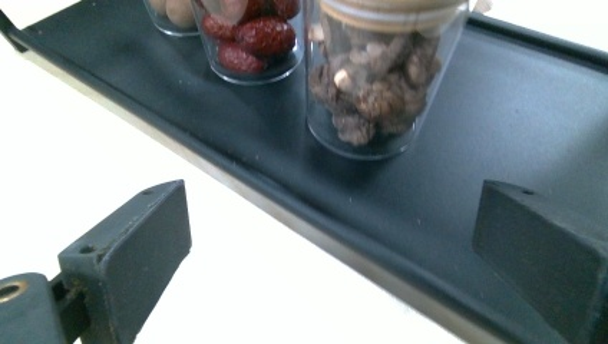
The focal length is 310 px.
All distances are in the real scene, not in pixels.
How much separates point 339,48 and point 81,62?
190 mm

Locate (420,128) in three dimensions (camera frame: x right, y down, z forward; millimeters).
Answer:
(65, -24, 172)

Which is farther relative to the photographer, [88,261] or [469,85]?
[469,85]

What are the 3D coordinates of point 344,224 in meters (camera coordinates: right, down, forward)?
(0.019, 0.024, 0.140)

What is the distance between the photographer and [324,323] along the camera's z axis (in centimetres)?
12.7

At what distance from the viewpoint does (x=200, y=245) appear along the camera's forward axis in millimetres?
147

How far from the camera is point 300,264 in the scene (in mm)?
141

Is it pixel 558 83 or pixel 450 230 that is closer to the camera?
pixel 450 230

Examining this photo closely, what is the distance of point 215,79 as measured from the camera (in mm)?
200

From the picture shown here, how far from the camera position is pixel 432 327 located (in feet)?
0.41

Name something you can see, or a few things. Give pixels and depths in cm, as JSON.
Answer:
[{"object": "rack", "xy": [458, 113], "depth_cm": 18.0}]

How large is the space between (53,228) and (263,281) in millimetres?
108

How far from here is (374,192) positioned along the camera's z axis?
152 mm

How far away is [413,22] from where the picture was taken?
4.31 inches

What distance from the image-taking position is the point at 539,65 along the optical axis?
20.3 centimetres

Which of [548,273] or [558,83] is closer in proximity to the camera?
[548,273]

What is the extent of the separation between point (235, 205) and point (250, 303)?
0.158 ft

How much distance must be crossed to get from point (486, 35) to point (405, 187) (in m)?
0.15
